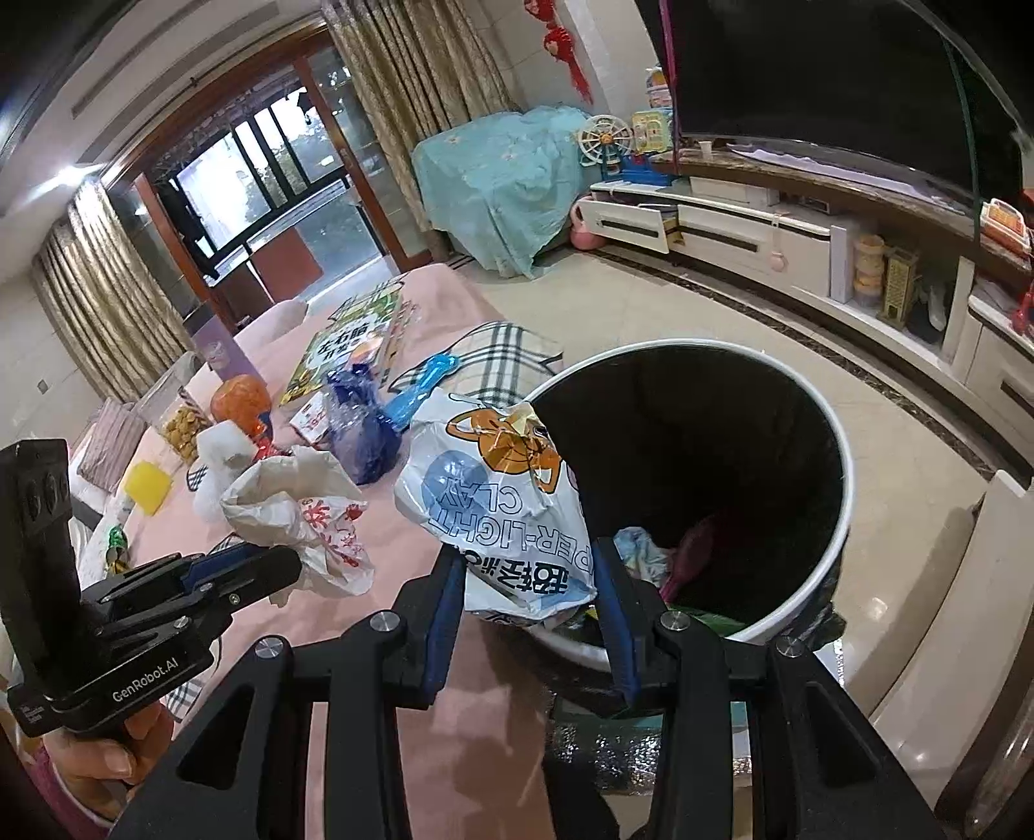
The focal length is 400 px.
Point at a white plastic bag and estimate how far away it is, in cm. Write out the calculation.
Position in the image: (486, 483)
Opposite edges: (429, 397), (558, 612)
Size in the image = √((558 − 429)² + (612 − 397)²) = 251 px
Real size ≈ 7.4 cm
Depth = focal length × real size ÷ size in the image = 400 × 7.4 ÷ 251 = 11.8 cm
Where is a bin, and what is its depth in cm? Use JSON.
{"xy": [673, 433], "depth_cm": 28.1}
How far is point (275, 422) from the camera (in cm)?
45.6
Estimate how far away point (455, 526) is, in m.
0.104
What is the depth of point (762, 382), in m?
0.208
